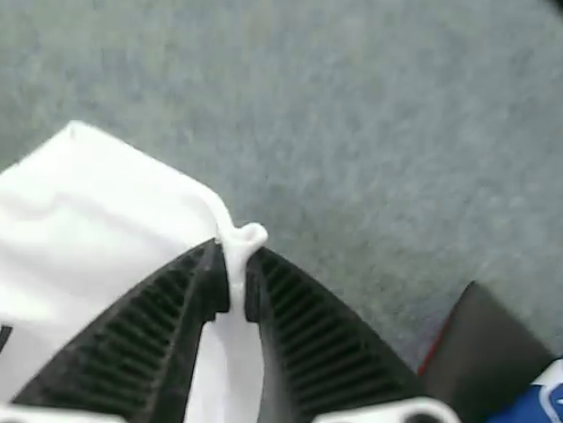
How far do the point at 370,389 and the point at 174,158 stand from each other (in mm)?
232

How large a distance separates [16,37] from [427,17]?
252 mm

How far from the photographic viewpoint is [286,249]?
1.002 feet

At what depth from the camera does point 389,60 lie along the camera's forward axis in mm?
330

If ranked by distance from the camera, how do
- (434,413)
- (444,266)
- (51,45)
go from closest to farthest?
(434,413) → (51,45) → (444,266)

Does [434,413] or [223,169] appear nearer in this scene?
[434,413]

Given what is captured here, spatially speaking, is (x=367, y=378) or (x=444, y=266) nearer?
(x=367, y=378)

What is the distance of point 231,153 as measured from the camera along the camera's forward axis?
305mm

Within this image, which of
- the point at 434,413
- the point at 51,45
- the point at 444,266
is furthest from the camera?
the point at 444,266

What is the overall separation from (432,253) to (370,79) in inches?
4.51

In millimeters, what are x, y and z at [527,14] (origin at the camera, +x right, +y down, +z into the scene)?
(166, -133, 352)

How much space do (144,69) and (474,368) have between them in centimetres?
25.0

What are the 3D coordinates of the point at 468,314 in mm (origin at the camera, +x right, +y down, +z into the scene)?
(104, 57, 297)

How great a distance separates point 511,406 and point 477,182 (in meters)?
0.131

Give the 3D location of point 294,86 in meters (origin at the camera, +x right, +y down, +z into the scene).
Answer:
(0.008, -0.077, 0.316)

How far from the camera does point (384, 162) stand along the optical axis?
0.323m

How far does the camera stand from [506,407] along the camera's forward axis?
11.43 inches

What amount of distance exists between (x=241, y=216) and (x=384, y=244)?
8.8 cm

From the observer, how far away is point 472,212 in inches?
13.04

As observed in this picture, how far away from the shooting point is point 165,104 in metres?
0.300

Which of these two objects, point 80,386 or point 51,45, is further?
point 51,45

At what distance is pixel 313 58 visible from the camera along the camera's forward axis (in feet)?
1.051

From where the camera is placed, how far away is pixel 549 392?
0.934 ft
